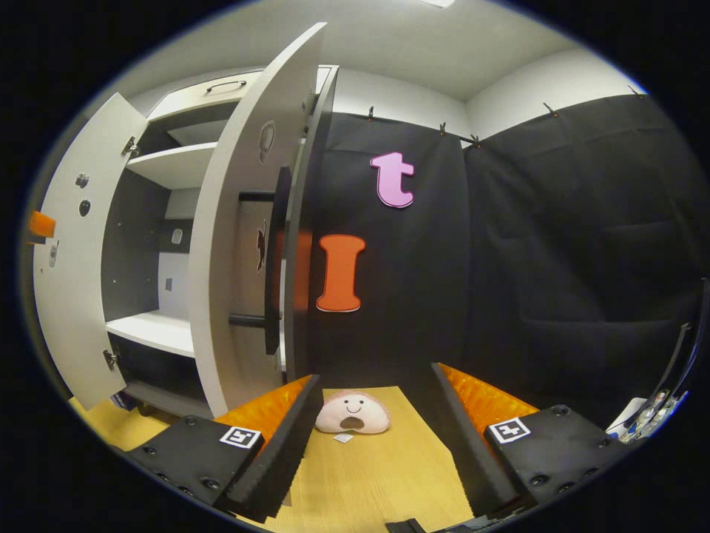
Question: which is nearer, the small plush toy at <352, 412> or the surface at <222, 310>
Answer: Between the small plush toy at <352, 412> and the surface at <222, 310>, the lens is nearest to the surface at <222, 310>.

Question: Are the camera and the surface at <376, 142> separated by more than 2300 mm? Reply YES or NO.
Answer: NO

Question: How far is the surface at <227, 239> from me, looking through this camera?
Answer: The surface at <227, 239> sits 153 mm from the camera.

